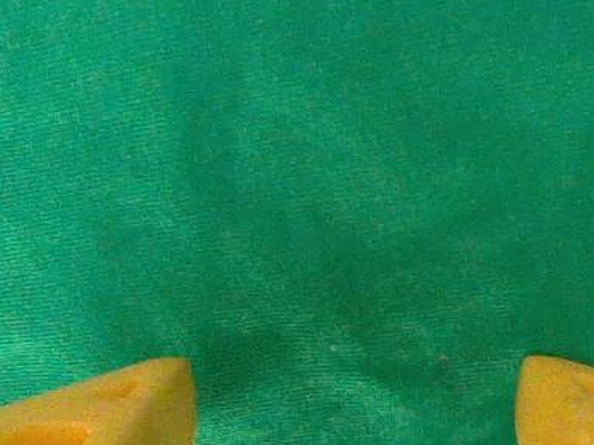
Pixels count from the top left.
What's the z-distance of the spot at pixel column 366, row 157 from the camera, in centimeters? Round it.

Approximately 9cm.

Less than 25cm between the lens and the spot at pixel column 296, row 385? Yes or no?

Yes

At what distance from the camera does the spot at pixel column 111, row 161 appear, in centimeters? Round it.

10cm, roughly.

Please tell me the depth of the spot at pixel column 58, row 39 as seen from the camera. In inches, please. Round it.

Approximately 4in.

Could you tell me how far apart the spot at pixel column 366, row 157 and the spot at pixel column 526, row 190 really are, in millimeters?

About 23mm.

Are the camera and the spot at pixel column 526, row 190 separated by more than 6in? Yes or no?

No

